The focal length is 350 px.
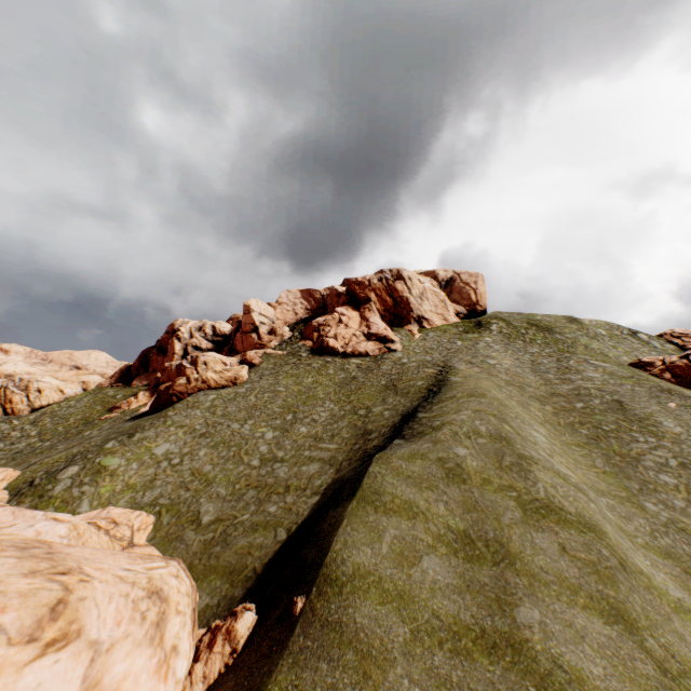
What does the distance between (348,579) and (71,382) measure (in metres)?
71.0

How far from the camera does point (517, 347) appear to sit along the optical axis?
4691 cm

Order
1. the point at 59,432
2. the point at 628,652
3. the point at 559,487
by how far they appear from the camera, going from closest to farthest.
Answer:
1. the point at 628,652
2. the point at 559,487
3. the point at 59,432

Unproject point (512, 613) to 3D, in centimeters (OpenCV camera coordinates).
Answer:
(479, 771, 993)

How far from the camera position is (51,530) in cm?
1566

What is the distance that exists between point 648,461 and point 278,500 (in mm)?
23464

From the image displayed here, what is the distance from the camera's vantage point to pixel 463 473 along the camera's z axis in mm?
15742

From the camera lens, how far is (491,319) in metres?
54.0

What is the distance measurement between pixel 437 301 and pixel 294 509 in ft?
150

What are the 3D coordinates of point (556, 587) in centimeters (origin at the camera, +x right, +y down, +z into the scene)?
(673, 772, 1101)

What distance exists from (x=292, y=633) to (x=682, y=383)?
43605 mm

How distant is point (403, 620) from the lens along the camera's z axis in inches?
386

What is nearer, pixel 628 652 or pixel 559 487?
pixel 628 652

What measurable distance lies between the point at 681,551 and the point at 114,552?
2277 cm

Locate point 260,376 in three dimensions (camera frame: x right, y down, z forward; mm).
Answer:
(-10464, 3799, 42656)

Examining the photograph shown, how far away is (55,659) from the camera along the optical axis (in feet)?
25.6

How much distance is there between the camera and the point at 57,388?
57.6 meters

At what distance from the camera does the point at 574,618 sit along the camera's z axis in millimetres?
10141

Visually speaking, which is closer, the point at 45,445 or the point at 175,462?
the point at 175,462

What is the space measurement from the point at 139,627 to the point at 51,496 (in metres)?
20.9

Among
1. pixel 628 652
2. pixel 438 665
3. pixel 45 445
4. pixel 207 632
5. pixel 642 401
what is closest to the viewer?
pixel 438 665

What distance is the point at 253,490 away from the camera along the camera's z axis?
2364cm

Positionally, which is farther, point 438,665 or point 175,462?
point 175,462
